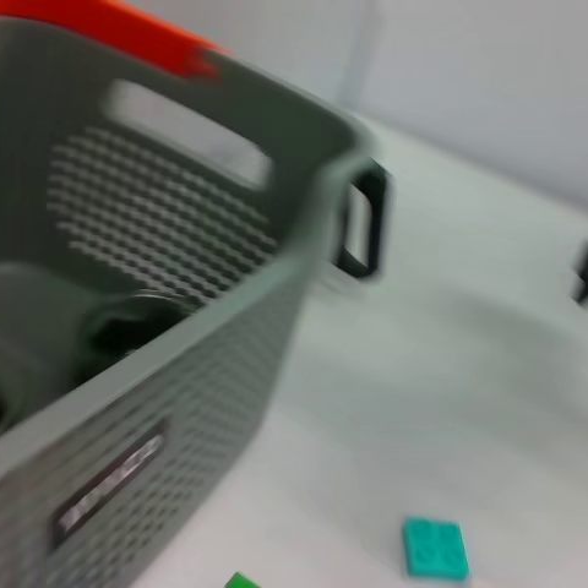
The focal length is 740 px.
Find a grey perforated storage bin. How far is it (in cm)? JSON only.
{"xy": [92, 211], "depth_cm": 47.4}
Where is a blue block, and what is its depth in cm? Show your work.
Location: (435, 550)
Opposite edges: (406, 549), (464, 549)
Size in pixels = 464 − 406 = 58 px
True size ≈ 3.3 cm
Distance = focal length × true size ÷ size in pixels = 740 × 3.3 ÷ 58 = 42.1 cm
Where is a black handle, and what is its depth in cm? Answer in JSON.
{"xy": [373, 183], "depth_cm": 54.1}
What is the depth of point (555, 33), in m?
0.836
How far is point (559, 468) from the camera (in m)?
0.496
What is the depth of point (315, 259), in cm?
37.5
